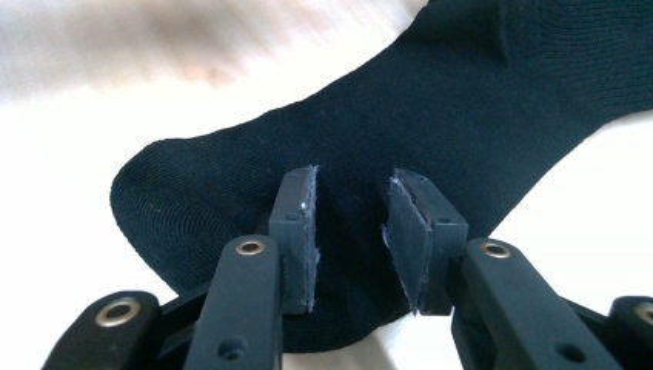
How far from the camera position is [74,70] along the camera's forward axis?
143 millimetres

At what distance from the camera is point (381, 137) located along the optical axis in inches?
4.73

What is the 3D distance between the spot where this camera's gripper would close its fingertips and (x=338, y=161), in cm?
1.5

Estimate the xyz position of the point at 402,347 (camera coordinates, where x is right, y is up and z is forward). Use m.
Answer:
(0.023, -0.049, 0.099)

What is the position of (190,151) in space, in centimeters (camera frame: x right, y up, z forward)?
(-4.3, 1.0, 10.6)

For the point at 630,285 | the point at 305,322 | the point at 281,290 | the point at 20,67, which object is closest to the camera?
the point at 281,290

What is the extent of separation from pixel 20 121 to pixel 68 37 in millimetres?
47

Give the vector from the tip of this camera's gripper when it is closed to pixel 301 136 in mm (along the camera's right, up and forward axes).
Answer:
(-17, 23, 5)

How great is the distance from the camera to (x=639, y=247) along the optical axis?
115 mm

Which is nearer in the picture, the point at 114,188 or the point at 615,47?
the point at 114,188

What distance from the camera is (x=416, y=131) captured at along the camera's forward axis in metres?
0.123

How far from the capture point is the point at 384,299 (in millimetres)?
92

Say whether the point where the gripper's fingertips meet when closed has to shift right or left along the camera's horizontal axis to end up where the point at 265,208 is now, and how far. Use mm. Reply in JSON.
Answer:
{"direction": "left", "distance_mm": 27}

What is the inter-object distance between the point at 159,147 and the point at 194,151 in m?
0.011

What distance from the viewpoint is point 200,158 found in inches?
4.16

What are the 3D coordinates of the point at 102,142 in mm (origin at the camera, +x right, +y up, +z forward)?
(-85, 16, 127)

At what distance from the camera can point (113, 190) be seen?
106 millimetres

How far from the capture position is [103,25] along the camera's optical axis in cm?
15.6

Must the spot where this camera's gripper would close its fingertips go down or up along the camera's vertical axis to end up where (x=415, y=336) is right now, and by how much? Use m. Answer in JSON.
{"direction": "down", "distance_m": 0.039}

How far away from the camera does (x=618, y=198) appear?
0.124 metres

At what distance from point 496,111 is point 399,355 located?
0.317ft

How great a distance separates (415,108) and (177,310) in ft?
0.346

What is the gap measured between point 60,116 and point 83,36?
0.046m

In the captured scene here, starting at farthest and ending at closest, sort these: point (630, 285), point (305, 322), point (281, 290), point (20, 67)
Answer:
1. point (20, 67)
2. point (630, 285)
3. point (305, 322)
4. point (281, 290)

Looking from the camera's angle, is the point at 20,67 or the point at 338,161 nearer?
the point at 338,161

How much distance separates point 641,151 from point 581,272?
63mm

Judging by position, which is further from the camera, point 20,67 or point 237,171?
point 20,67
